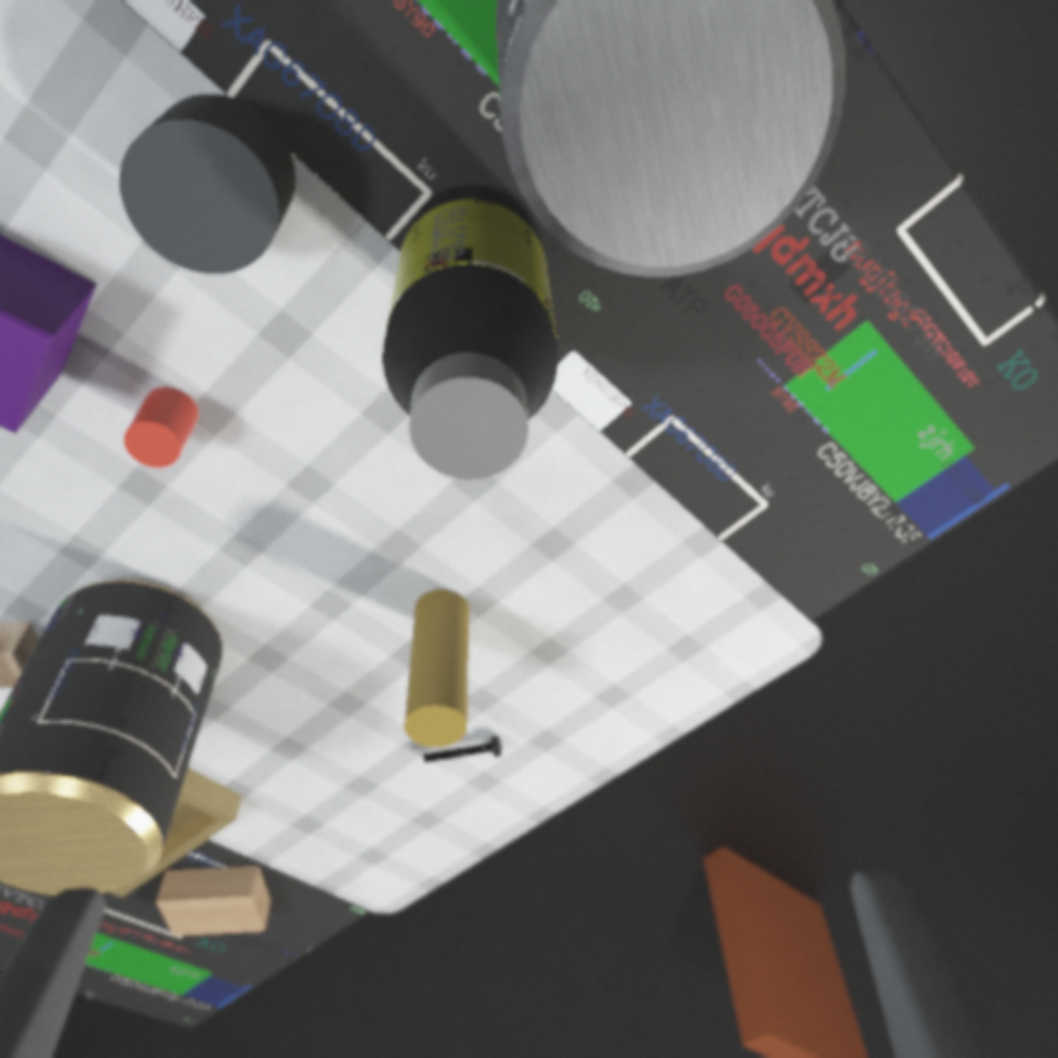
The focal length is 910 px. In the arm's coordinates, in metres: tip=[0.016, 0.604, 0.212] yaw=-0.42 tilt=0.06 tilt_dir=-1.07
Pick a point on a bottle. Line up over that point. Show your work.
Bottle: pixel (470, 331)
Going straight down, the gripper lands at: (481, 382)
Gap right in the image ≈ -0.003 m
Gap up in the image ≈ 0.003 m
Image right, in the arm's axes = (cos(yaw), sin(yaw)) = (cos(-0.42), sin(-0.42)) = (0.913, -0.408)
Image up, in the arm's axes = (-sin(yaw), cos(yaw)) = (0.408, 0.913)
Move = gap right * image right + gap up * image up = -0.003 * (0.913, -0.408) + 0.003 * (0.408, 0.913) = (-0.002, 0.004) m
New position = tip + move = (0.016, 0.604) + (-0.002, 0.004) = (0.014, 0.608) m
Distance to move = sqrt((-0.002)^2 + 0.004^2) = 0.004 m
Lined up to begin with (within 0.02 m)? 0.004 < 0.02, so yes
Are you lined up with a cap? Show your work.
Cap: pixel (162, 426)
Going straight down, the gripper lands at: (481, 382)
Gap right in the image ≈ -0.118 m
Gap up in the image ≈ -0.062 m
Image right, in the arm's axes = (cos(yaw), sin(yaw)) = (cos(-0.42), sin(-0.42)) = (0.913, -0.408)
Image up, in the arm's axes = (-sin(yaw), cos(yaw)) = (0.408, 0.913)
Move = gap right * image right + gap up * image up = -0.118 * (0.913, -0.408) + (-0.062) * (0.408, 0.913) = (-0.133, -0.008) m
New position = tip + move = (0.016, 0.604) + (-0.133, -0.008) = (-0.117, 0.596) m
Distance to move = sqrt((-0.133)^2 + (-0.008)^2) = 0.133 m
Lined up (within 0.02 m)? 0.133 >= 0.02, so no
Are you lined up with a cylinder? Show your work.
Cylinder: pixel (208, 184)
Going straight down, the gripper lands at: (481, 382)
Gap right in the image ≈ -0.080 m
Gap up in the image ≈ 0.024 m
Image right, in the arm's axes = (cos(yaw), sin(yaw)) = (cos(-0.42), sin(-0.42)) = (0.913, -0.408)
Image up, in the arm's axes = (-sin(yaw), cos(yaw)) = (0.408, 0.913)
Move = gap right * image right + gap up * image up = -0.080 * (0.913, -0.408) + 0.024 * (0.408, 0.913) = (-0.063, 0.055) m
New position = tip + move = (0.016, 0.604) + (-0.063, 0.055) = (-0.047, 0.659) m
Distance to move = sqrt((-0.063)^2 + 0.055^2) = 0.084 m
Lined up (within 0.02 m)? 0.084 >= 0.02, so no
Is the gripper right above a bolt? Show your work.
Bolt: pixel (466, 752)
Going straight down, the gripper lands at: (481, 382)
Gap right in the image ≈ -0.027 m
Gap up in the image ≈ -0.276 m
Image right, in the arm's axes = (cos(yaw), sin(yaw)) = (cos(-0.42), sin(-0.42)) = (0.913, -0.408)
Image up, in the arm's axes = (-sin(yaw), cos(yaw)) = (0.408, 0.913)
Move = gap right * image right + gap up * image up = -0.027 * (0.913, -0.408) + (-0.276) * (0.408, 0.913) = (-0.137, -0.241) m
New position = tip + move = (0.016, 0.604) + (-0.137, -0.241) = (-0.121, 0.363) m
Distance to move = sqrt((-0.137)^2 + (-0.241)^2) = 0.277 m
Lined up (within 0.02 m)? 0.277 >= 0.02, so no
